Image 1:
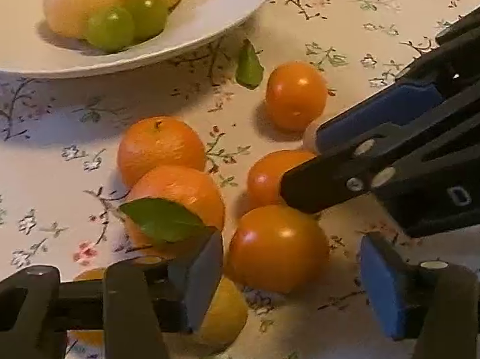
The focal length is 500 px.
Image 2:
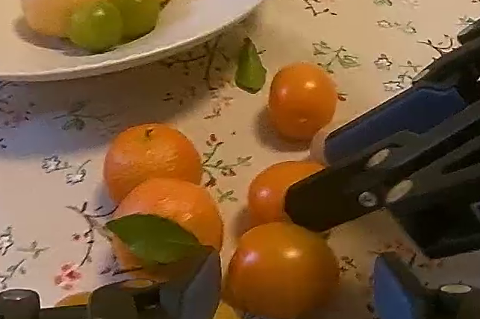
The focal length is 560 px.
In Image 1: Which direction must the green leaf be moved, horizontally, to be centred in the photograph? Right.
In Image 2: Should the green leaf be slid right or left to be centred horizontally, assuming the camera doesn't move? Right.
